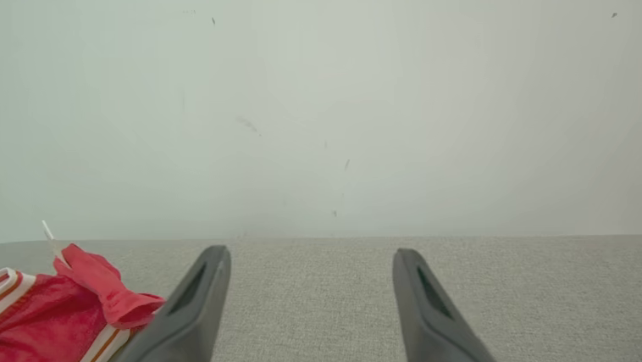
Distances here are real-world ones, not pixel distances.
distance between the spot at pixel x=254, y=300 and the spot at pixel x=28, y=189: 0.717 meters.
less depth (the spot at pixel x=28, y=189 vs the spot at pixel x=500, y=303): The spot at pixel x=500, y=303.
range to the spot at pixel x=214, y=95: 0.696 meters.
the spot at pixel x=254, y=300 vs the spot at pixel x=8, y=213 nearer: The spot at pixel x=254, y=300.
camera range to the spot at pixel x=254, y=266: 0.425 meters.
